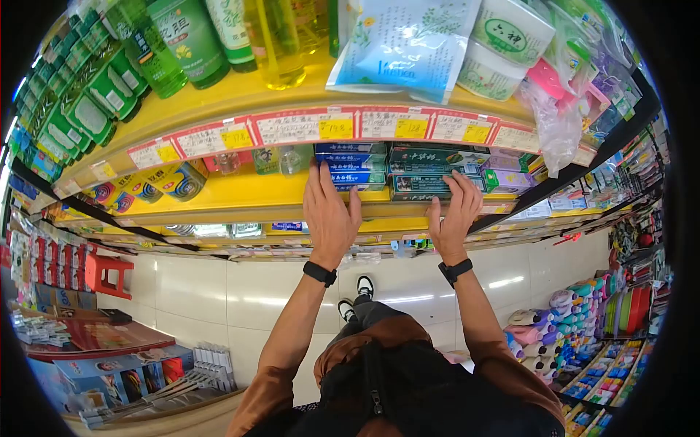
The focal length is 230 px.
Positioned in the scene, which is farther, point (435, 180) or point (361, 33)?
point (435, 180)

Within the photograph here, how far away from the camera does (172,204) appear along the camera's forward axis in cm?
43.9

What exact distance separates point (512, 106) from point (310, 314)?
1.361ft

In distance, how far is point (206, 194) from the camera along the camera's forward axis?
1.464ft

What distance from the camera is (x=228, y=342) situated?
120.3cm

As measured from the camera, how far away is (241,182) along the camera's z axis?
0.434 meters

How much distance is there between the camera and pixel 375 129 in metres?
0.189

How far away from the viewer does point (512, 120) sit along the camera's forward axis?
0.541 feet

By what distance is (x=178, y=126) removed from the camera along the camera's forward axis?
0.174 m

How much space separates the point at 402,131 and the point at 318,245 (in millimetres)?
259

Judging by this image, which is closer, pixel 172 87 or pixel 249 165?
pixel 172 87

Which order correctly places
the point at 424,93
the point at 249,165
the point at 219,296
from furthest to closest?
the point at 219,296 > the point at 249,165 > the point at 424,93

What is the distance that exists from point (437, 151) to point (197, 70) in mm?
382

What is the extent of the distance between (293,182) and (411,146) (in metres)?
0.224

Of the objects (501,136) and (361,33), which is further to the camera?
(501,136)

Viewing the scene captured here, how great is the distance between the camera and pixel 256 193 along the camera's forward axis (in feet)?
1.434

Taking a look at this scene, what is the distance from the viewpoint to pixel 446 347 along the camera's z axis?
110.2 cm

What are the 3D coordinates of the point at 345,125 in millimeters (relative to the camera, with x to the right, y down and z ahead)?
(7, -78, 186)

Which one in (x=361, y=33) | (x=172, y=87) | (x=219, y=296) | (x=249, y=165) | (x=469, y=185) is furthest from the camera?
(x=219, y=296)

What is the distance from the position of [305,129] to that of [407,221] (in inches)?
23.53

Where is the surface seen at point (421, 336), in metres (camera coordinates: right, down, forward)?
(0.213, 0.308, 0.475)

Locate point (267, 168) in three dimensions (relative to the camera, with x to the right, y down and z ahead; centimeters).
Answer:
(-14.4, -9.5, 44.1)

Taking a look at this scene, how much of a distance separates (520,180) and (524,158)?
70 mm
